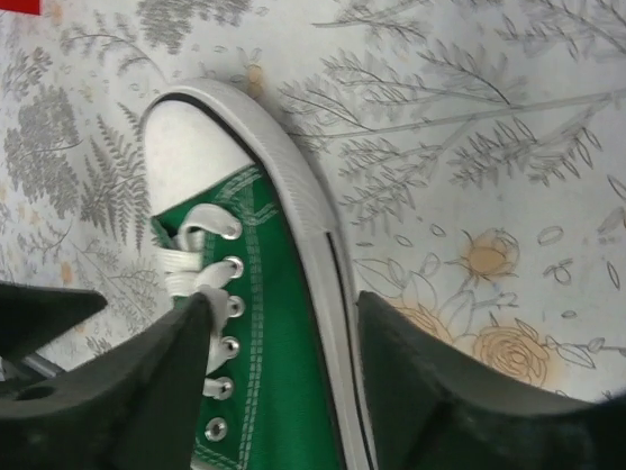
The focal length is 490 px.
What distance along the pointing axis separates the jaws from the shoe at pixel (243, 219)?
58 millimeters.
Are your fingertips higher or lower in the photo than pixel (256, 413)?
Higher.
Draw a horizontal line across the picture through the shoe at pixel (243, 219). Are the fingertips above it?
No.
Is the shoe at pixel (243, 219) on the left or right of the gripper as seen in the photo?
Left.
